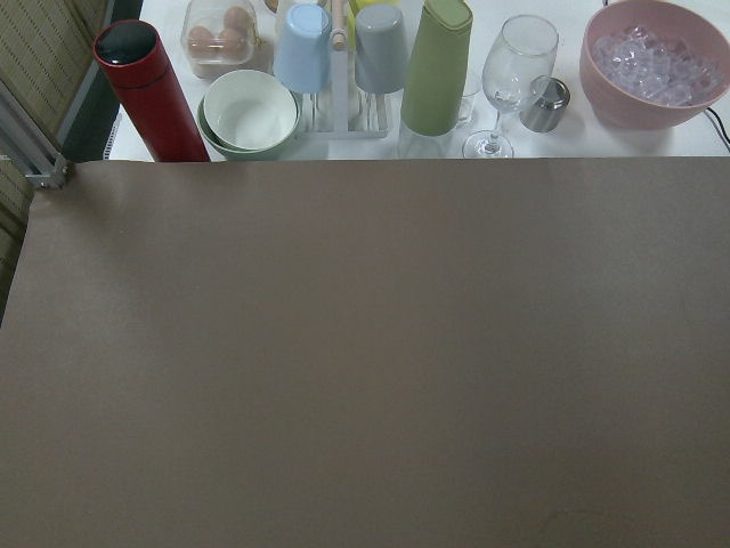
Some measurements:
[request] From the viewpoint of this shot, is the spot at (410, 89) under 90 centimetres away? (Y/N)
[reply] Y.
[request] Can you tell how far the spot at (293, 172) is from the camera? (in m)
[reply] 0.597
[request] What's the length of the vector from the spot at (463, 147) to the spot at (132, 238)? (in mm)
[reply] 438
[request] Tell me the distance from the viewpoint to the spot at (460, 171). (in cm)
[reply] 60.0
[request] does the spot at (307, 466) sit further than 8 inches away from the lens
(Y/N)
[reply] Y.
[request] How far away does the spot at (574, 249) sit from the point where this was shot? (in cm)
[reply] 56.0
